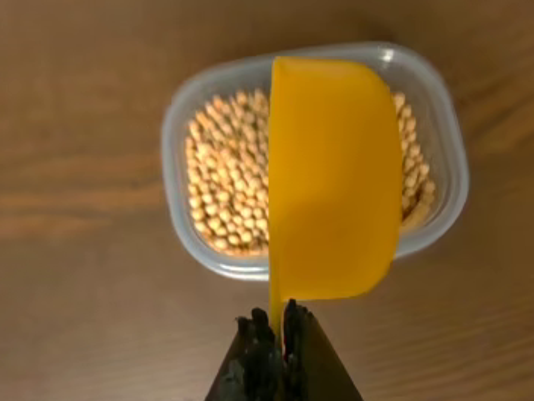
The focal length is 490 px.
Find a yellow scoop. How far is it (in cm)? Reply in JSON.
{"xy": [334, 135], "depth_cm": 10.3}
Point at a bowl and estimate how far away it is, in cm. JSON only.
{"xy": [411, 78], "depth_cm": 28.0}
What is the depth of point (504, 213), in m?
0.331
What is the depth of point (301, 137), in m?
0.102
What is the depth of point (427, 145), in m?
0.286
